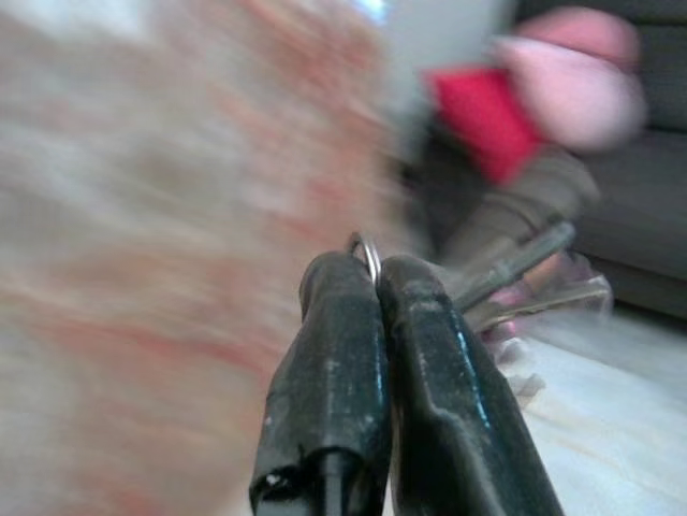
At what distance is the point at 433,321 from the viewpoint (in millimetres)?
65

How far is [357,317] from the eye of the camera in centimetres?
6.5

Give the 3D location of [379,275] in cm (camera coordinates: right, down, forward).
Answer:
(0.8, 0.5, 8.6)

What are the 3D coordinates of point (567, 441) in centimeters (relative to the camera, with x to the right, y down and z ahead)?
(48.5, 40.8, 92.3)

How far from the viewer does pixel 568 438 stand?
36.59 inches

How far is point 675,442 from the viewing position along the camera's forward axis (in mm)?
894

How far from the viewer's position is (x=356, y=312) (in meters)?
0.066

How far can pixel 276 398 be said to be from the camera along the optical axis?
0.060 m

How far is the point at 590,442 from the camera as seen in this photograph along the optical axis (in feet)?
3.000

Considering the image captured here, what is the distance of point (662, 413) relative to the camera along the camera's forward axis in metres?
0.947

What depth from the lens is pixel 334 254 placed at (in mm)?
92
